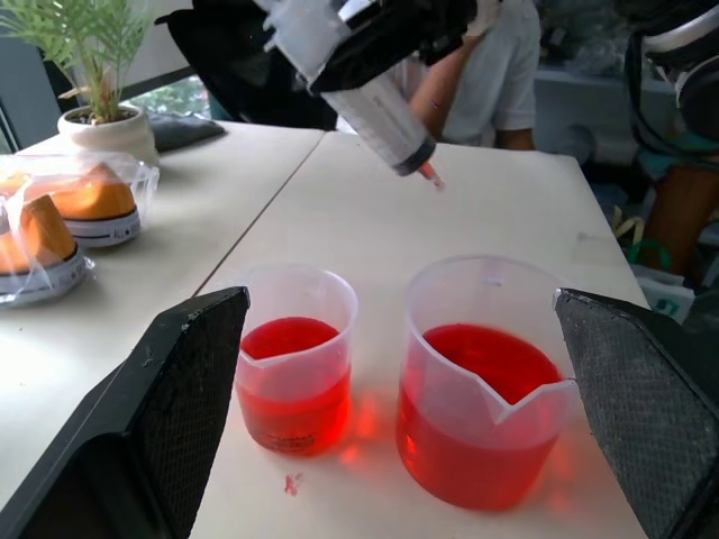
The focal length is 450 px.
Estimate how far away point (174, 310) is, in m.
0.080
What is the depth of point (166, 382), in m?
0.063
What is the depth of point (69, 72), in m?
0.473
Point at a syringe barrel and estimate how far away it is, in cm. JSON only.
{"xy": [378, 112], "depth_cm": 25.3}
